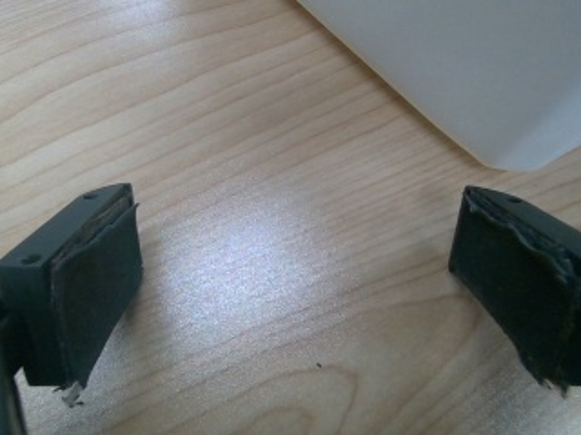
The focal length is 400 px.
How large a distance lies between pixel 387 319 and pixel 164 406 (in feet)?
0.25

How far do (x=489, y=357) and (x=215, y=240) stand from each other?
100 mm

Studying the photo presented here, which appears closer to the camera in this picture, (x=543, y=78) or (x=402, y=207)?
(x=543, y=78)

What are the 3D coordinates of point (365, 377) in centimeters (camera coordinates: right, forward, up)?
(2.4, 12.7, -5.1)

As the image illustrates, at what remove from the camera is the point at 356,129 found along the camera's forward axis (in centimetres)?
16.4

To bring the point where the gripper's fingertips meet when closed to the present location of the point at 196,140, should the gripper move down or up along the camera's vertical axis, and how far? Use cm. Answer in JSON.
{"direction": "up", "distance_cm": 3.3}

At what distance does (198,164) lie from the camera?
5.97 inches

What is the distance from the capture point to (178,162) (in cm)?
15.1

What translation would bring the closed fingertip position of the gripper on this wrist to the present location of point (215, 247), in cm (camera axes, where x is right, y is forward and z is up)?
(-3.1, 2.8, -0.9)

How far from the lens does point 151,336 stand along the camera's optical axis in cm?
12.6

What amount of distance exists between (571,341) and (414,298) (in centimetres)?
6.6

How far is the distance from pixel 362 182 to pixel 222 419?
97 mm

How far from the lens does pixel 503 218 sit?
92 millimetres

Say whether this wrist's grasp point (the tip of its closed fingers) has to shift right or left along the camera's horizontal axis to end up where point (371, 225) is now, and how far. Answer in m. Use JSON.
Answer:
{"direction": "right", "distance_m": 0.026}

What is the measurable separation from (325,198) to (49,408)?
0.11m

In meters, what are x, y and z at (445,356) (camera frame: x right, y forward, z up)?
(0.051, 0.132, -0.046)

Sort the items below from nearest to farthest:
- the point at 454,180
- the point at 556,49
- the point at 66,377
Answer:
the point at 66,377
the point at 556,49
the point at 454,180

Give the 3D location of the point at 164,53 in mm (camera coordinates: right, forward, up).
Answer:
(-56, 171, 73)

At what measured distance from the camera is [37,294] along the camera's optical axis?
0.06 metres

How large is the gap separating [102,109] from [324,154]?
9.2 centimetres

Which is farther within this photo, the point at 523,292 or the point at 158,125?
the point at 158,125

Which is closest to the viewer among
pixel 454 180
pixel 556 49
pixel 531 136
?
pixel 556 49

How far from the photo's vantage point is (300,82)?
17.0 cm

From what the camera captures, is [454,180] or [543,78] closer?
[543,78]

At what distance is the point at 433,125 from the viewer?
6.62 inches

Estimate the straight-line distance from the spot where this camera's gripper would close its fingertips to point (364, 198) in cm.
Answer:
4.7

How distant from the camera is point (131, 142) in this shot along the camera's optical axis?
6.01 inches
